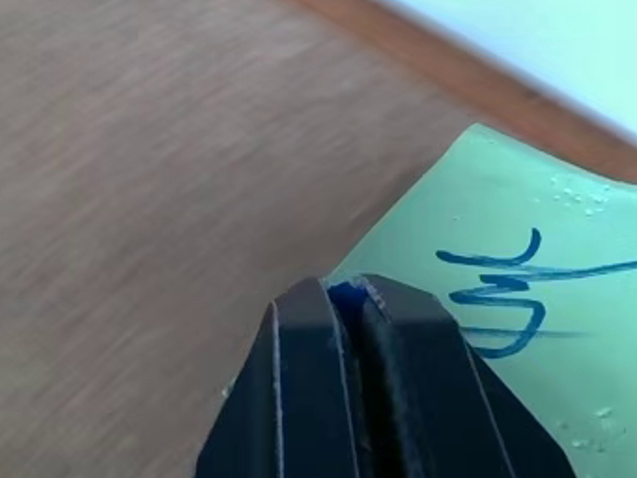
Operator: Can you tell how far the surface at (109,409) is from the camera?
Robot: 14.8 centimeters.
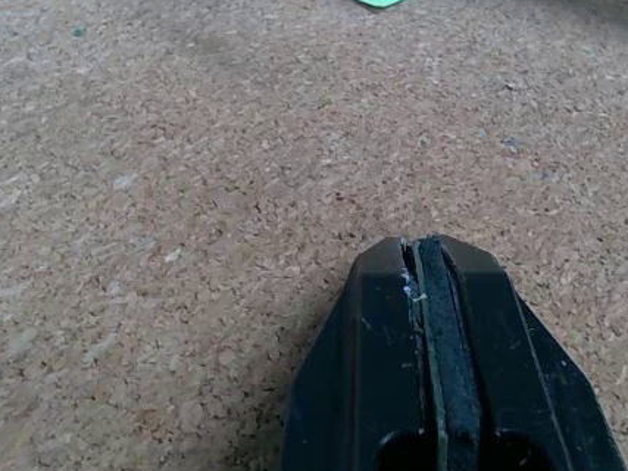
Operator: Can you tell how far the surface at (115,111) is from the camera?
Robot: 14.3 centimeters.
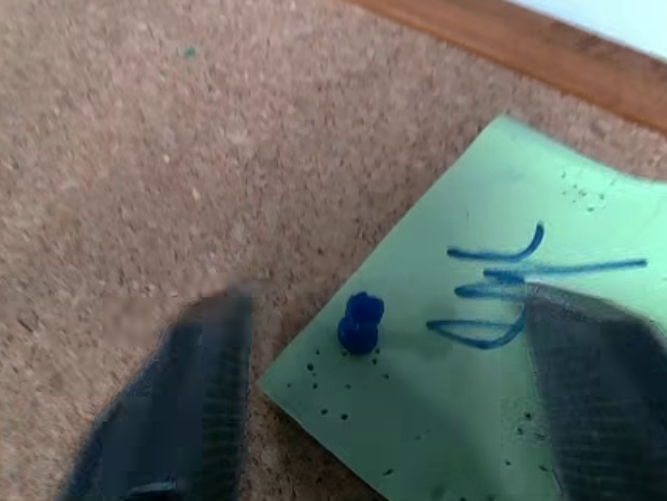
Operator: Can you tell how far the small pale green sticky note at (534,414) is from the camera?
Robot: 10.3 centimeters.
